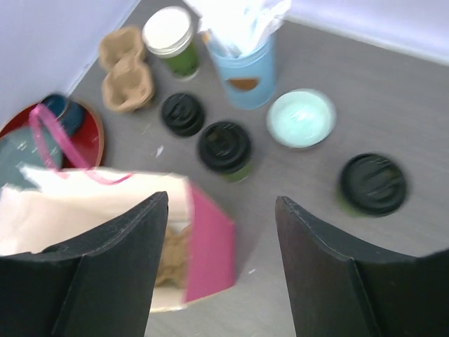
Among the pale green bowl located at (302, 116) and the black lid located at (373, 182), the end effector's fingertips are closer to the black lid.
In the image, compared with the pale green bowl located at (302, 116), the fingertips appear lower.
